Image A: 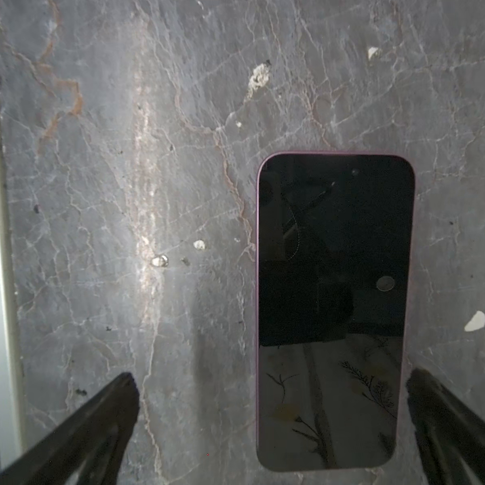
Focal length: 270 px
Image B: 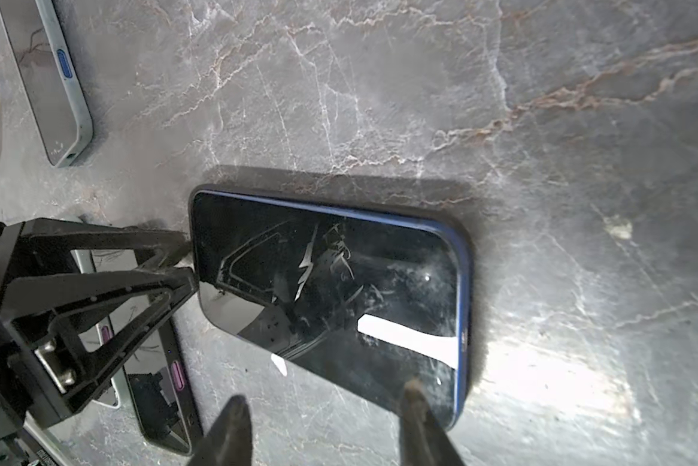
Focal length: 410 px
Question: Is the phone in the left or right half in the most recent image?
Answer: left

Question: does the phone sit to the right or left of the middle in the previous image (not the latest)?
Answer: right

